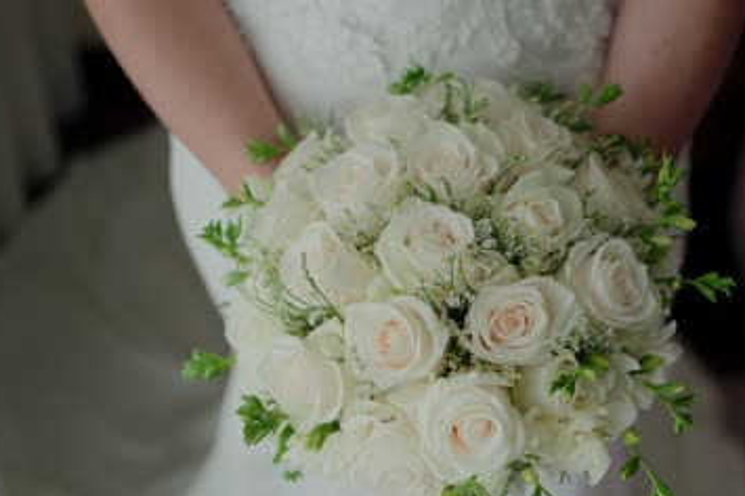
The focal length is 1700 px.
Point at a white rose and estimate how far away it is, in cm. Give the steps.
Location: (469, 427)
Endpoints: (422, 387), (513, 461)
Apparent size = √((513 − 422)² + (461 − 387)²) = 117 px
Real size ≈ 6.0 cm
Depth = focal length × real size ÷ apparent size = 1700 × 6.0 ÷ 117 = 87.2 cm
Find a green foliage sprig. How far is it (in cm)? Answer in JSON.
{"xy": [655, 482], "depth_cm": 92.3}
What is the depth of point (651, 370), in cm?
93.7
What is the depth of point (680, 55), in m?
1.149
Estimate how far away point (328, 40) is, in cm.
110.6
